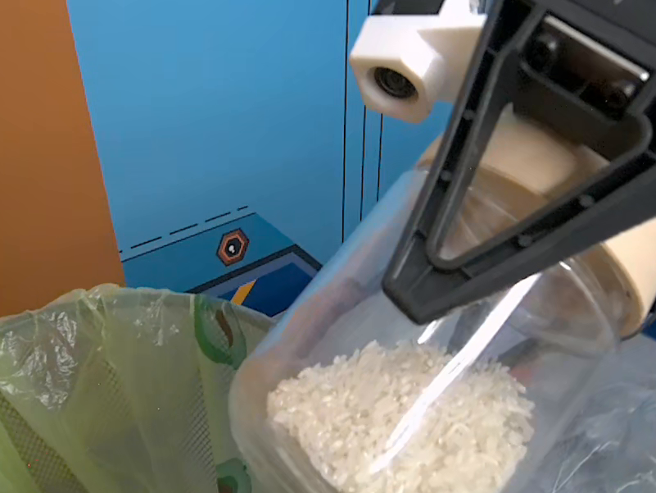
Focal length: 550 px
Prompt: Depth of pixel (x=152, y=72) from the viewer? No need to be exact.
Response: 56 centimeters

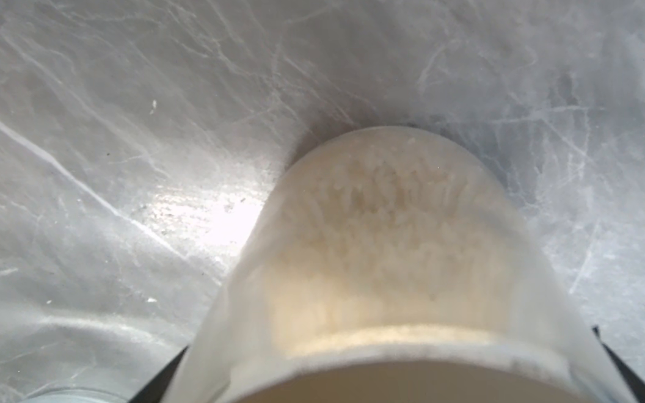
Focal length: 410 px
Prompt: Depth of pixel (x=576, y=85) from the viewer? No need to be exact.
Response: 12 centimeters

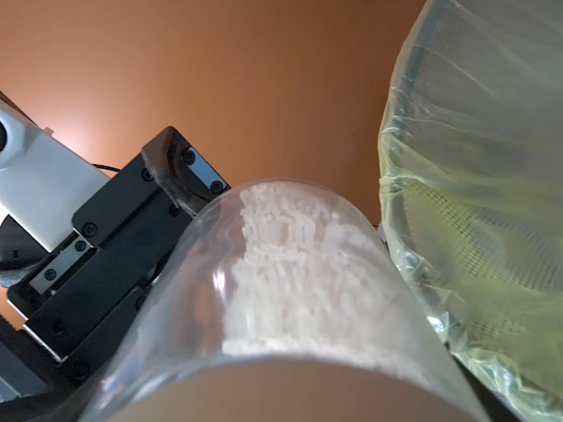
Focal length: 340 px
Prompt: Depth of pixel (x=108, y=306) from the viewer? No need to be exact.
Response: 19 centimeters

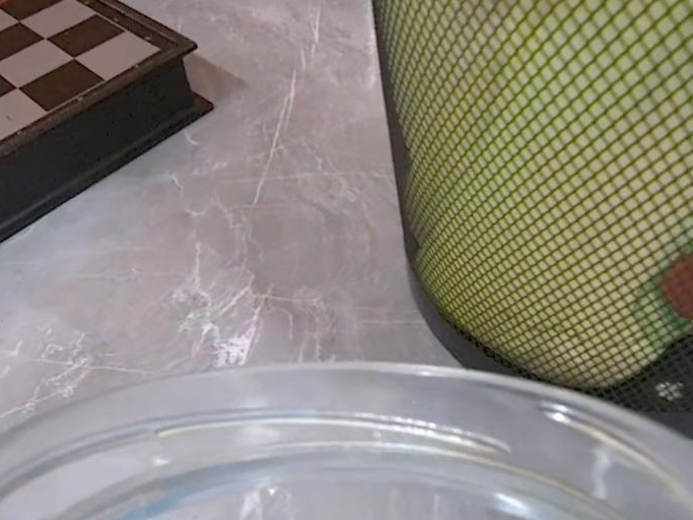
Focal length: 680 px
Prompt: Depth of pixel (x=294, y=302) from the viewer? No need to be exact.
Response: 31 centimeters

